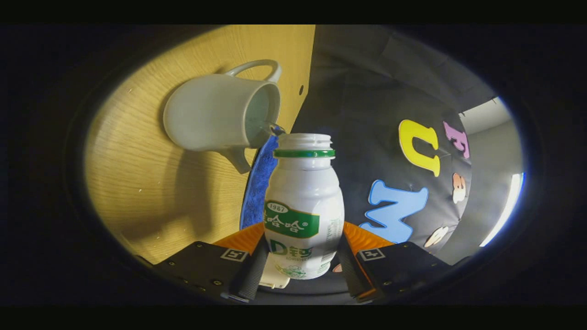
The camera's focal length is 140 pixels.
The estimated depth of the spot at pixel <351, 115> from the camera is 0.509 metres.
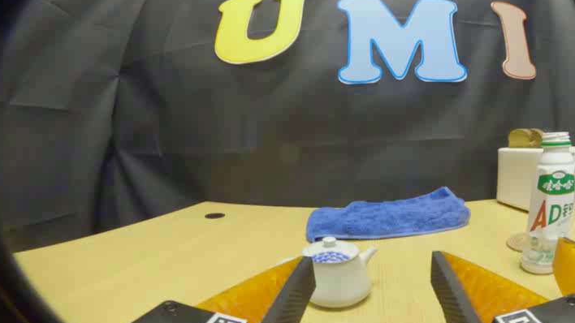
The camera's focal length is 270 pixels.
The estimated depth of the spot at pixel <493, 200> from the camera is 0.588 metres.
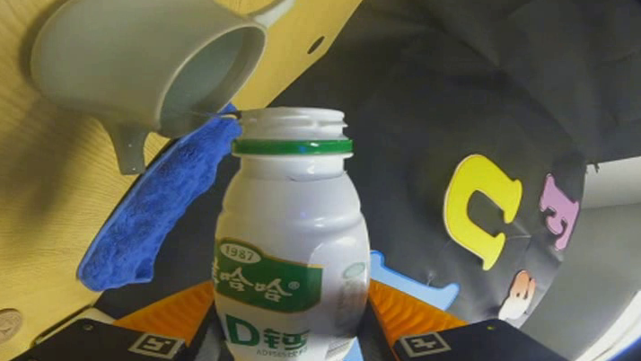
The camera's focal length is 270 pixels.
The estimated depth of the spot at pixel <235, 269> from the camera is 0.083 metres.
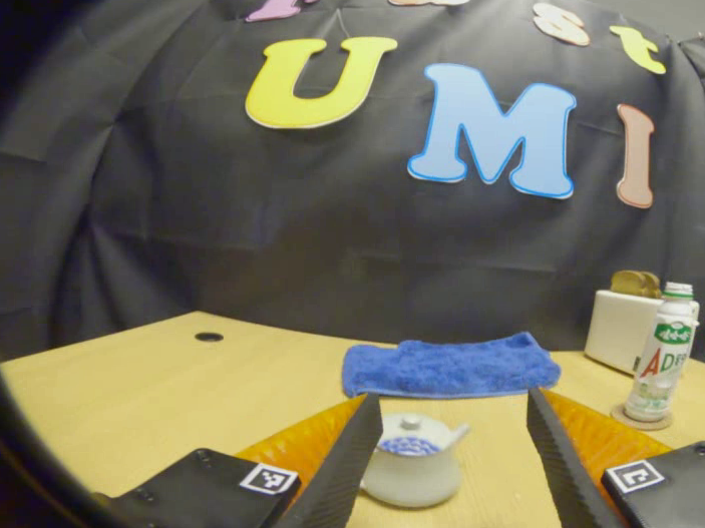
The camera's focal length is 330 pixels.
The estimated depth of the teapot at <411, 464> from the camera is 0.192 metres.
